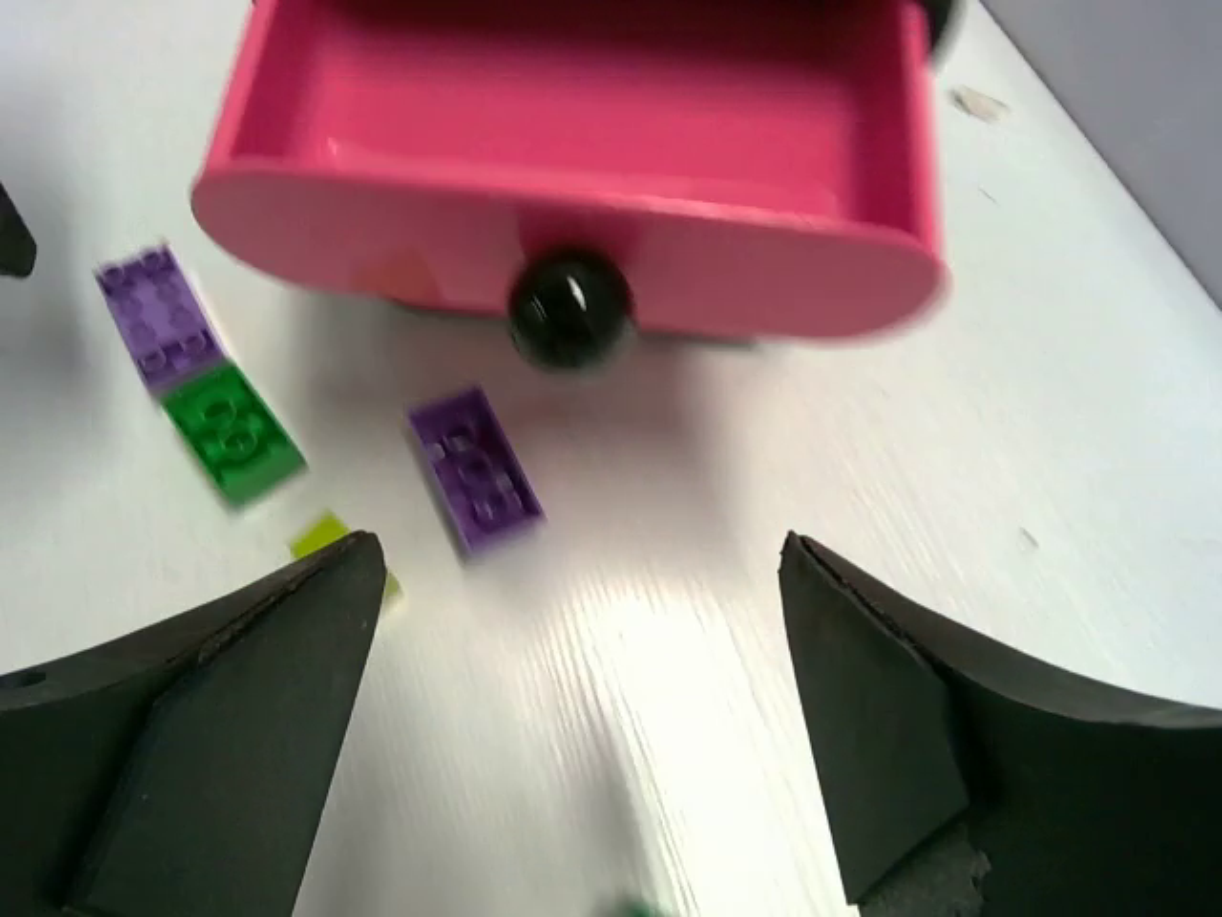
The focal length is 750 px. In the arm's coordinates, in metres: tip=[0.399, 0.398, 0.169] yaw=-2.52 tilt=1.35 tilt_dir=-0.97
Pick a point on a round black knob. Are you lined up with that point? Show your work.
Round black knob: pixel (569, 300)
Spot straight below the gripper: (550, 685)
Error right in the image ~ -0.004 m
Error up in the image ~ 0.061 m
Image right, in the arm's axes = (cos(yaw), sin(yaw)) = (cos(-2.52), sin(-2.52)) = (-0.813, -0.582)
Image up, in the arm's axes = (-sin(yaw), cos(yaw)) = (0.582, -0.813)
Move = error right * image right + error up * image up = -0.004 * (-0.813, -0.582) + 0.061 * (0.582, -0.813) = (0.039, -0.047) m
Target = tip + move = (0.399, 0.398) + (0.039, -0.047) = (0.438, 0.351) m
Distance to move = sqrt(0.039**2 + (-0.047)**2) = 0.061 m
Lined up (within 0.02 m)? 0.061 >= 0.02, so no
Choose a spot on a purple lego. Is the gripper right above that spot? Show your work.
Purple lego: pixel (478, 472)
Spot straight below the gripper: (550, 685)
Error right in the image ~ -0.032 m
Error up in the image ~ 0.075 m
Image right, in the arm's axes = (cos(yaw), sin(yaw)) = (cos(-2.52), sin(-2.52)) = (-0.813, -0.582)
Image up, in the arm's axes = (-sin(yaw), cos(yaw)) = (0.582, -0.813)
Move = error right * image right + error up * image up = -0.032 * (-0.813, -0.582) + 0.075 * (0.582, -0.813) = (0.070, -0.042) m
Target = tip + move = (0.399, 0.398) + (0.070, -0.042) = (0.469, 0.356) m
Distance to move = sqrt(0.070**2 + (-0.042)**2) = 0.082 m
Lined up (within 0.02 m)? 0.082 >= 0.02, so no
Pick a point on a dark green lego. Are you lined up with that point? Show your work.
Dark green lego: pixel (226, 425)
Spot straight below the gripper: (550, 685)
Error right in the image ~ -0.129 m
Error up in the image ~ 0.089 m
Image right, in the arm's axes = (cos(yaw), sin(yaw)) = (cos(-2.52), sin(-2.52)) = (-0.813, -0.582)
Image up, in the arm's axes = (-sin(yaw), cos(yaw)) = (0.582, -0.813)
Move = error right * image right + error up * image up = -0.129 * (-0.813, -0.582) + 0.089 * (0.582, -0.813) = (0.157, 0.003) m
Target = tip + move = (0.399, 0.398) + (0.157, 0.003) = (0.556, 0.401) m
Distance to move = sqrt(0.157**2 + 0.003**2) = 0.157 m
Lined up (within 0.02 m)? 0.157 >= 0.02, so no
